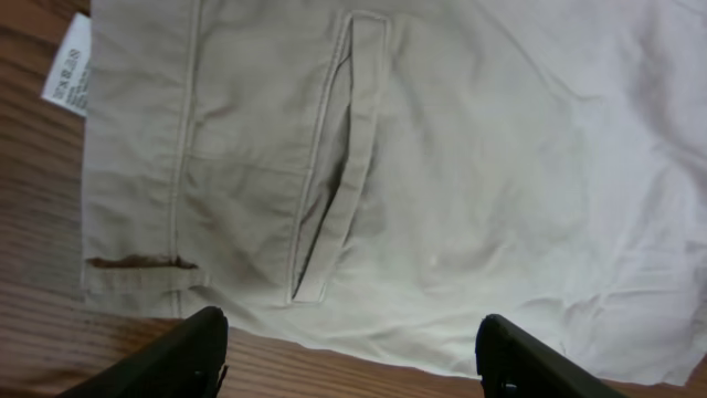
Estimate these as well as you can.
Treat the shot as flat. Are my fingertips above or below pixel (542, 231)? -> Below.
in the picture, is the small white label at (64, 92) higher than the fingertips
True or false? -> True.
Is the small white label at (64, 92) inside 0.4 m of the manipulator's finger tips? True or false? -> True.
